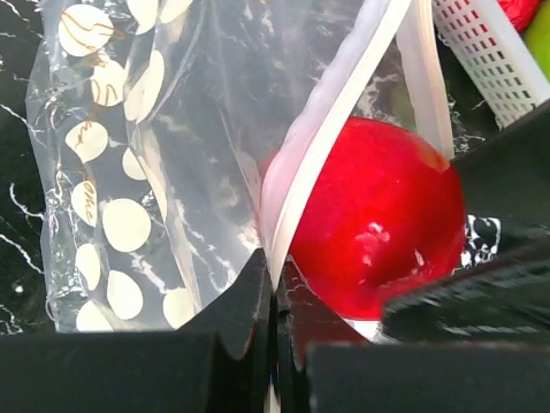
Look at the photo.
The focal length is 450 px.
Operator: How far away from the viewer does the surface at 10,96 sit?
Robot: Around 31.2 cm
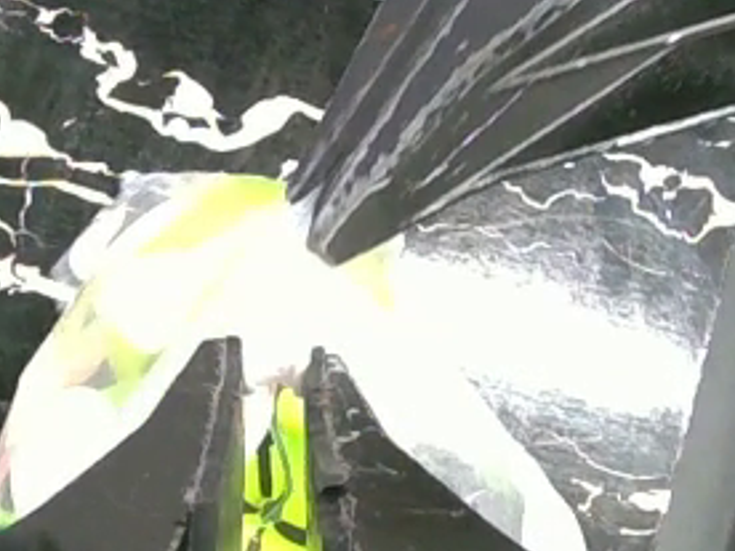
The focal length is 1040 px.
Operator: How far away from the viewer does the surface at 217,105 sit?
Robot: Around 36.5 cm
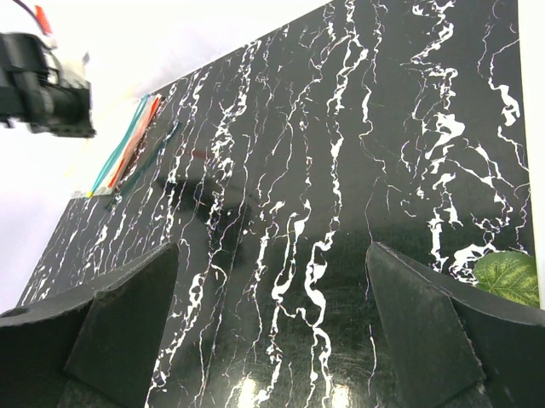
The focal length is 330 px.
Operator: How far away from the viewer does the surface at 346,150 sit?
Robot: Around 40.1 cm
